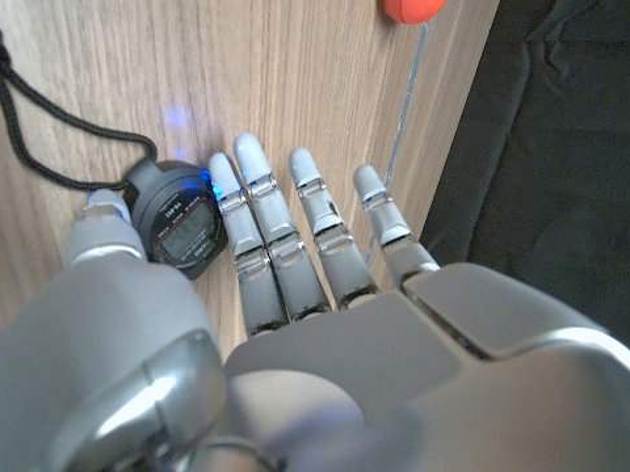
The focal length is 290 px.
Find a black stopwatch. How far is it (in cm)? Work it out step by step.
Position in the image: (171, 202)
Edges: (160, 163), (193, 278)
Size in the image = √((193 - 160)² + (278 - 163)²) = 120 px
True size ≈ 5.9 cm
Depth = focal length · true size / size in the image = 290 · 5.9 / 120 = 14.3 cm
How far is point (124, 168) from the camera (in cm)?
14.1
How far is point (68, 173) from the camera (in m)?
0.125
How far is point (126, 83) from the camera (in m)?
0.130
